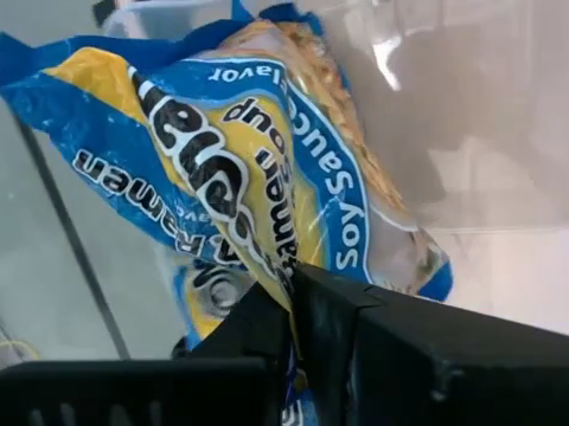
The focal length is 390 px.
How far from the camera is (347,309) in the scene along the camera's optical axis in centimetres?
6.6

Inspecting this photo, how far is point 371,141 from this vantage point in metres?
0.198

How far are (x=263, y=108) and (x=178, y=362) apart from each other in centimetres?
7.9

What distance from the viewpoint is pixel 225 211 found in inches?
3.64

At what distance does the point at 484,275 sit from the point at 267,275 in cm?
15.0

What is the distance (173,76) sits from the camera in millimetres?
102

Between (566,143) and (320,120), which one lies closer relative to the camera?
(320,120)

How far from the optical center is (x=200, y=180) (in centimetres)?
9.2

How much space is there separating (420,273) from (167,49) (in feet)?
0.365

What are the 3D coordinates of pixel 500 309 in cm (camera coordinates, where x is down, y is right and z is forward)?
(4.9, 10.9, 20.2)

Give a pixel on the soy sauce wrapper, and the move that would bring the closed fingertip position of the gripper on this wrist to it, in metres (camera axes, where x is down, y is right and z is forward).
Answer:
(224, 178), offset (-0.029, -0.015, -0.017)

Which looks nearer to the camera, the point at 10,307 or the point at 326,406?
the point at 326,406

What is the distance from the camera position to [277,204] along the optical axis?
0.098m

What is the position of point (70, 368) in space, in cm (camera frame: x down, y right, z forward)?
(1.4, -1.9, 3.3)

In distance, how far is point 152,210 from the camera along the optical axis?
107mm

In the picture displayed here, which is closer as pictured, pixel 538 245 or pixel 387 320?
pixel 387 320

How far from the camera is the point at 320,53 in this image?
157 mm

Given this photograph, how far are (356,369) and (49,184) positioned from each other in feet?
5.489
